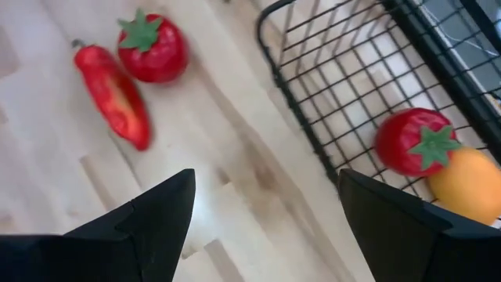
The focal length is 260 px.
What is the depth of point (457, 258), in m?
0.057
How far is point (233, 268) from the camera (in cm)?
27.2
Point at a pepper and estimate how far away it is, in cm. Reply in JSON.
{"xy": [114, 95], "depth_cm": 25.9}
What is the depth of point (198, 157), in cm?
28.5
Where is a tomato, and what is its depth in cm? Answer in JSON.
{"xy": [413, 141], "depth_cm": 23.2}
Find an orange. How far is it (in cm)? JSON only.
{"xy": [470, 182], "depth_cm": 23.3}
